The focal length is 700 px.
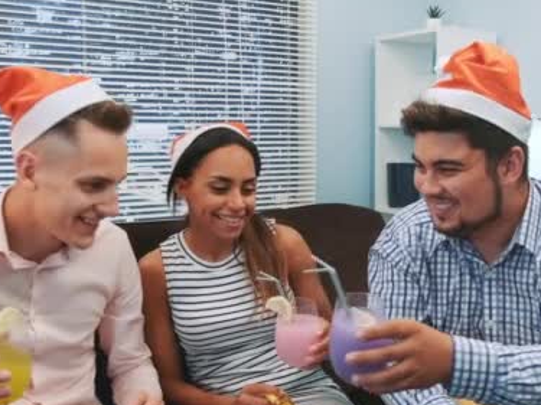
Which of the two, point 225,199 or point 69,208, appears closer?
point 69,208

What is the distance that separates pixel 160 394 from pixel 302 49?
2186mm

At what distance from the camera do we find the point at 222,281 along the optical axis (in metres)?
2.03

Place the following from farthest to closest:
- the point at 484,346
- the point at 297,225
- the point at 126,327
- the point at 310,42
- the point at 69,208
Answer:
the point at 310,42 > the point at 297,225 > the point at 126,327 > the point at 69,208 > the point at 484,346

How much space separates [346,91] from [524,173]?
6.94 feet

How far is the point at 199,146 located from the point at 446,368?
112 cm

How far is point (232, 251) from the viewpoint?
2.10 m

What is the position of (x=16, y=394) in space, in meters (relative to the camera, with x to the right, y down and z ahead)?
(-0.45, 0.34, 1.25)

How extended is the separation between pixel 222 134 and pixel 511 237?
0.88 m

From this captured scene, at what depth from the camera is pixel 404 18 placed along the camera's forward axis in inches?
150

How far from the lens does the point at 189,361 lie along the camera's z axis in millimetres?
2037

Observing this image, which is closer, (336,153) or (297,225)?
(297,225)

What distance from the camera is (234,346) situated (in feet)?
6.60

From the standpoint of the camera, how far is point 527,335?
154 cm

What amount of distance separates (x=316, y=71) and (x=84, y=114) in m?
2.08

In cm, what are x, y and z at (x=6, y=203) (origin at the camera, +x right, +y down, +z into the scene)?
(-60, 0, 161)

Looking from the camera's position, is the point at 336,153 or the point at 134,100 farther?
the point at 336,153

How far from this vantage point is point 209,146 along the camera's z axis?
79.7 inches

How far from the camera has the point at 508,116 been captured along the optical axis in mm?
1553

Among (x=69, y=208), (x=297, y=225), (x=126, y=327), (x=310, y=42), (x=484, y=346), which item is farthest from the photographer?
(x=310, y=42)

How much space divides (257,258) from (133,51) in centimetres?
139

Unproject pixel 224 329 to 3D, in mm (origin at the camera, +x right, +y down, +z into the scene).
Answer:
(-129, 357, 1975)

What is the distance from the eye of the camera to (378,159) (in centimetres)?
356
